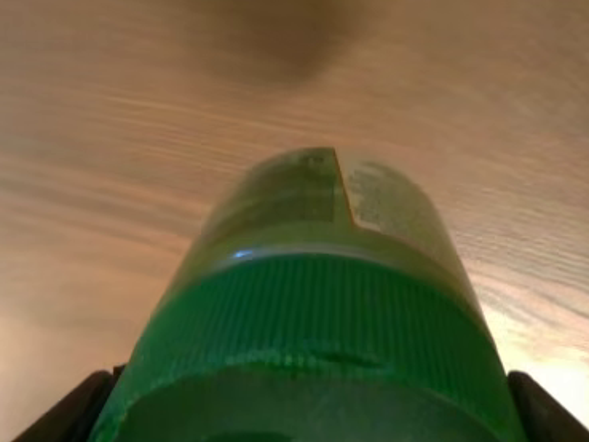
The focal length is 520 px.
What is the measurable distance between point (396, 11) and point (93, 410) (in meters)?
0.189

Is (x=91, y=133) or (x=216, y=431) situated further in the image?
(x=91, y=133)

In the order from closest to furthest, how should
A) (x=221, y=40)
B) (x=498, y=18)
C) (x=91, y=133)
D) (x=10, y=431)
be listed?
(x=498, y=18) < (x=221, y=40) < (x=91, y=133) < (x=10, y=431)

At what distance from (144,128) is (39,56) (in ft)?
0.198

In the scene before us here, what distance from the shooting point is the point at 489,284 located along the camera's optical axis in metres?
0.239

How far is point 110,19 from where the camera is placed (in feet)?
0.763

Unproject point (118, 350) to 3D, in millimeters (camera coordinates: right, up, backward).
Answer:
(-97, -72, -288)

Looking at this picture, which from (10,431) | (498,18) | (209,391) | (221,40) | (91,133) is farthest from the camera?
(10,431)

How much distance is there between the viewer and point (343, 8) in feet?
0.703

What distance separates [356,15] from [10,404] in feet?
0.978

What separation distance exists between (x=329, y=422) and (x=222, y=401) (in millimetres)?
13

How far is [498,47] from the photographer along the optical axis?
208 mm

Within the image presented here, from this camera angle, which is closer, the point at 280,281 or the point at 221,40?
the point at 280,281

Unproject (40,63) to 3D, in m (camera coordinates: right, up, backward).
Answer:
(-0.121, 0.075, -0.245)

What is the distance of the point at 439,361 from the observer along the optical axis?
0.219ft

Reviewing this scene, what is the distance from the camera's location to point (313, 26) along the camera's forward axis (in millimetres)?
218

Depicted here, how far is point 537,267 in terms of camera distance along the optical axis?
233 mm

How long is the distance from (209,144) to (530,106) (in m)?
0.141

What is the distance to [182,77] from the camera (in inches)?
9.24

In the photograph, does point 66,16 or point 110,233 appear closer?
point 66,16

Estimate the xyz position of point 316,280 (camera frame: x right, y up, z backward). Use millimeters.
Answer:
(3, -8, -74)

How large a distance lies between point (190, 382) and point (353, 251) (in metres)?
0.032

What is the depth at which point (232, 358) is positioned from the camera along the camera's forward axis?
0.204 feet
